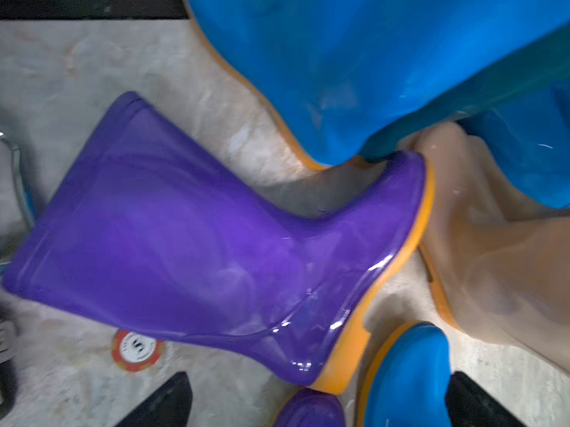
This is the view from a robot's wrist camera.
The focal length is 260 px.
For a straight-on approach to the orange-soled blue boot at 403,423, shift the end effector 7.9 centimetres right and 17.4 centimetres down.
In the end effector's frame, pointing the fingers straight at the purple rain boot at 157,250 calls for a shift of 13.0 centimetres left and 2.1 centimetres down.
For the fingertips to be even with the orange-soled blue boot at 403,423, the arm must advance 8.2 centimetres.
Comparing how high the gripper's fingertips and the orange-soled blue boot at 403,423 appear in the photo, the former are higher.
